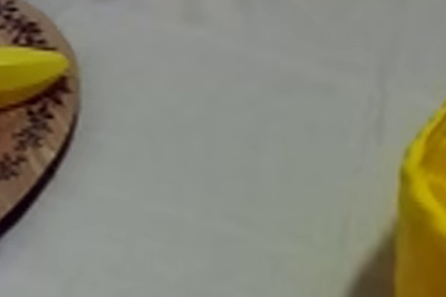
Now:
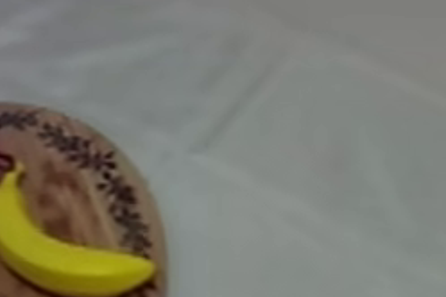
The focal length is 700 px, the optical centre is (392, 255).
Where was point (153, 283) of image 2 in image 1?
[65, 86]
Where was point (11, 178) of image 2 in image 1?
out of view
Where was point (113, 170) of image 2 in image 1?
[15, 12]
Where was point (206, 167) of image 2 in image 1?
[108, 10]
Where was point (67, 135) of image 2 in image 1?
out of view
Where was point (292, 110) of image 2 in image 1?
out of view
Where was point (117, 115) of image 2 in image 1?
out of view
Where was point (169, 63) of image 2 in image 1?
out of view
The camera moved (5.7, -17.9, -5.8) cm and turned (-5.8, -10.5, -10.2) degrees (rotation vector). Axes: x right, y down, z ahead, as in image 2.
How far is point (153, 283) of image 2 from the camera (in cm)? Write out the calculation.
In image 1: (65, 86)
Lens distortion: too large to triangulate
Estimated depth ≈ 43.6 cm
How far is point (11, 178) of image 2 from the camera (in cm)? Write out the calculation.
In image 1: out of view, so can't triangulate
Estimated depth ≈ 43.8 cm
